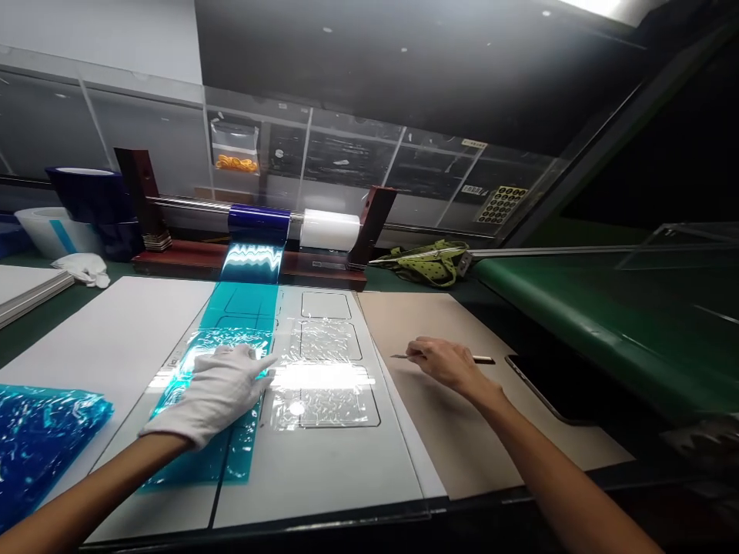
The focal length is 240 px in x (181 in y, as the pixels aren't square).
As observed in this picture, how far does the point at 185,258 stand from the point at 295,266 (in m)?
0.28

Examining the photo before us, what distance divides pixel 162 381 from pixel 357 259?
1.620 ft

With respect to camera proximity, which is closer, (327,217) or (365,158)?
(327,217)

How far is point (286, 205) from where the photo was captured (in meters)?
0.64

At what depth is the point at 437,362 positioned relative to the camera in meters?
0.36

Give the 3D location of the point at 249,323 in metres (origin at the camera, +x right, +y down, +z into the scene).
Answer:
(-0.236, 0.120, 0.434)

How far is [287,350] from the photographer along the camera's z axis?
15.94 inches

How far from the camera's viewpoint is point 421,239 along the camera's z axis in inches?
35.16

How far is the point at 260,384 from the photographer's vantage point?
30.0 centimetres

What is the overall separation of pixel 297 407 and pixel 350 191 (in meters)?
0.71

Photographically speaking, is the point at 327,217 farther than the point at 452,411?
Yes

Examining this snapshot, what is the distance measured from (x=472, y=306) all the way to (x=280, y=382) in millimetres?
588

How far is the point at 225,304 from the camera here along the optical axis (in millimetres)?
469

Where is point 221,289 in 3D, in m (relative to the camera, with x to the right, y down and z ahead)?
(-0.343, 0.039, 0.502)

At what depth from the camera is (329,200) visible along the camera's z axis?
72.3cm

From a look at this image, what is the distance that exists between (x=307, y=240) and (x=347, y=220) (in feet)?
0.37

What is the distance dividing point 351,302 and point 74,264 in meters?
0.65

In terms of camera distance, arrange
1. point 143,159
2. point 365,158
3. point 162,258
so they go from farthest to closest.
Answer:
1. point 365,158
2. point 162,258
3. point 143,159

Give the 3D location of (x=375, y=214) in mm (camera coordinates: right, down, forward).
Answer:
(9, -195, 568)

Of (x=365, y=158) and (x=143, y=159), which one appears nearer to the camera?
(x=143, y=159)

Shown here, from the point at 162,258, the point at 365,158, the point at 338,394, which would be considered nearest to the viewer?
the point at 338,394

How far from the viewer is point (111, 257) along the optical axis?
51.5 cm

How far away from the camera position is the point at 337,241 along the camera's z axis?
1.849 ft
